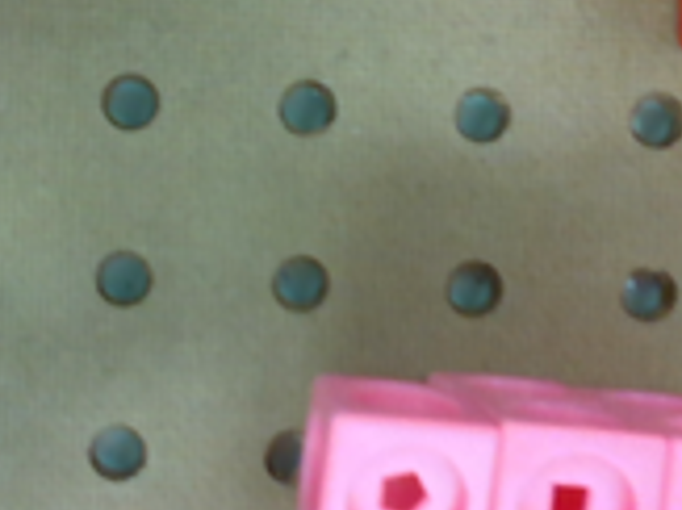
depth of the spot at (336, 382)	16.2 cm.
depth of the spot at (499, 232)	18.9 cm.
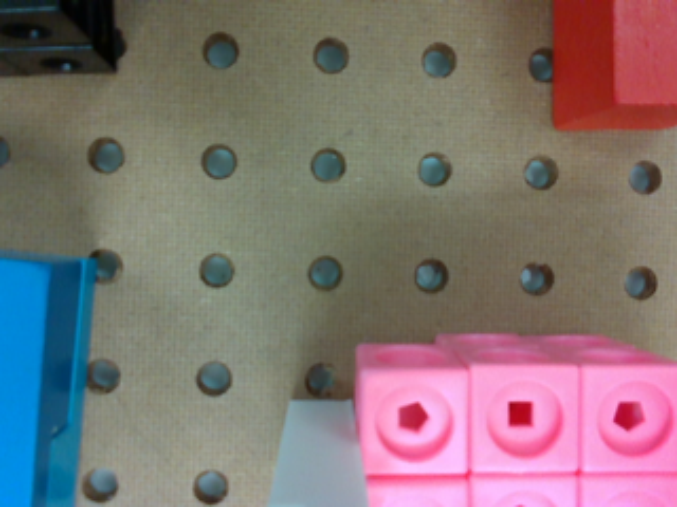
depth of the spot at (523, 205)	15.6 cm.
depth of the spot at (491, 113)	15.5 cm.
